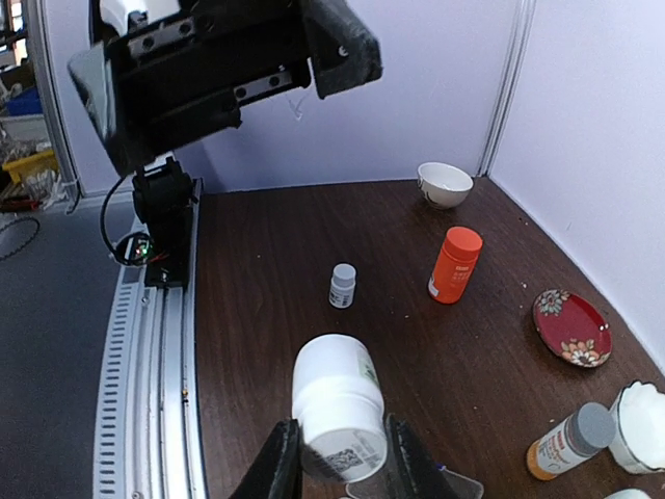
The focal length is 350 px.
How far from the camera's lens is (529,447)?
331 mm

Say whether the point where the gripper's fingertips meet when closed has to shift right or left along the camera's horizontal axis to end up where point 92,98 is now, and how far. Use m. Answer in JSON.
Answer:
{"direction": "left", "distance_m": 0.091}

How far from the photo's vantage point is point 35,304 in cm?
41.0

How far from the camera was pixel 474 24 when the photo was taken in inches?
25.27

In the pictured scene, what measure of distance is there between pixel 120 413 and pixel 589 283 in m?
0.795

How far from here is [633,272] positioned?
0.498m

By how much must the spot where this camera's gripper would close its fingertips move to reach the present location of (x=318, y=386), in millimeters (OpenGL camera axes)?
(-7, 14, -5)

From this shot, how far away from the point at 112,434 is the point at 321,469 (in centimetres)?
37.6

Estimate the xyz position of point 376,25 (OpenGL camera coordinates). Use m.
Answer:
(0.078, 0.439, -0.604)

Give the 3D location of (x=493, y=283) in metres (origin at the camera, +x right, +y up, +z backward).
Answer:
(0.259, -0.061, -0.548)

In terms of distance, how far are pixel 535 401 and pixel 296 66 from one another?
460mm

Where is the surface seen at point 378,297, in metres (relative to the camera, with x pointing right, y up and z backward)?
(0.060, -0.074, -0.506)

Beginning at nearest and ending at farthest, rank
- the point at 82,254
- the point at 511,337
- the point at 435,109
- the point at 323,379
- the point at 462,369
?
1. the point at 323,379
2. the point at 462,369
3. the point at 511,337
4. the point at 82,254
5. the point at 435,109

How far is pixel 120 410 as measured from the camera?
32.4 cm

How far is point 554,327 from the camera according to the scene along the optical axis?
1.542 feet

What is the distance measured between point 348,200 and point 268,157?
197 mm

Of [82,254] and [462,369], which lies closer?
[462,369]

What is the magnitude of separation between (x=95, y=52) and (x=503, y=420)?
0.496m

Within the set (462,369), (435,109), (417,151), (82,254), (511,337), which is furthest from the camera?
(417,151)

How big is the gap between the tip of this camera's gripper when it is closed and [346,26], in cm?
13.5

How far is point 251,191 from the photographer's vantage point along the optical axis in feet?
2.286

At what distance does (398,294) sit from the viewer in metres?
0.514

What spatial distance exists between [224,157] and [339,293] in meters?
0.416

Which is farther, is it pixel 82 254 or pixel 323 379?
pixel 82 254

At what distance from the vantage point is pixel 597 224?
0.574 metres

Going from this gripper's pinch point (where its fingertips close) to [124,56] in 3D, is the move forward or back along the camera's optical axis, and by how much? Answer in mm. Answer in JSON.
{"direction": "forward", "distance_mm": 39}
